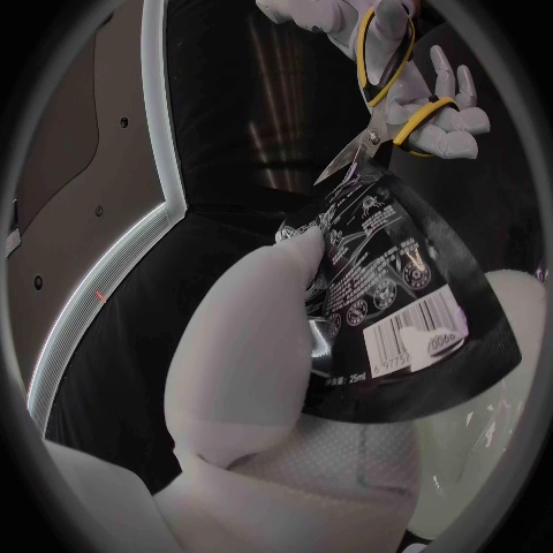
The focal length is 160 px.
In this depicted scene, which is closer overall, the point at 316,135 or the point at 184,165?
the point at 316,135

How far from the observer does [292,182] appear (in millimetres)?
1005

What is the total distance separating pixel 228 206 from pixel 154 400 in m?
1.21

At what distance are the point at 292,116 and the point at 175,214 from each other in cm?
123.6

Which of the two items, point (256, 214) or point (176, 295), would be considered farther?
point (256, 214)

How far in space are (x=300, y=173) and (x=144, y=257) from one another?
53.38 inches

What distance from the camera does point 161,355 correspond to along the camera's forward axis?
59.4 centimetres

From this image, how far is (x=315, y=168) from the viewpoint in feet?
2.95

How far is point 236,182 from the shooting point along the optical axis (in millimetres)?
1124

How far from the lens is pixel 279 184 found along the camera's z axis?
1.04 meters

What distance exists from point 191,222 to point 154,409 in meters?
1.25

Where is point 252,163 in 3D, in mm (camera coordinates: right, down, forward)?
(-179, -630, 999)

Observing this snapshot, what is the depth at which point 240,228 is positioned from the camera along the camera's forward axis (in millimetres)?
1170

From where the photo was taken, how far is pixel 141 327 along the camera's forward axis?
67.3cm

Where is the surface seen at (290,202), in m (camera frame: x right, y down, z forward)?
(0.090, -0.419, 1.090)

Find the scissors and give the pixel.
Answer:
(386, 81)

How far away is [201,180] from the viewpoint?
119.3 centimetres
